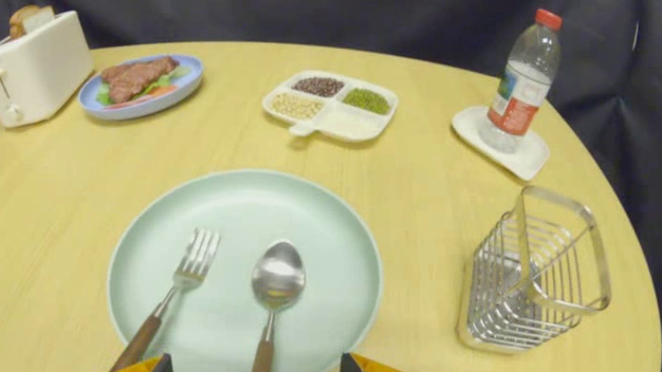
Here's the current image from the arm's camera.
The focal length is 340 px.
> Length of the straight line joining the spoon located at (268,331) and the pale green plate located at (323,236), in cm? Say it as you would aloud.
Ten centimetres.
> How far away from the viewer does the pale green plate located at (323,236) sit, in cm? Say it as you would aloud.
Twenty-seven centimetres.
> Farther one, the white toaster located at (32,69) or the spoon located at (268,331)?
The white toaster.
> Tell me whether the spot at pixel (272,187) is closer to the camera than the spot at pixel (396,290). Return a boolean.
False
> What's the camera depth reading for the spot at pixel (6,53), in cm? Say it as you would aloud.
Twenty-six centimetres.
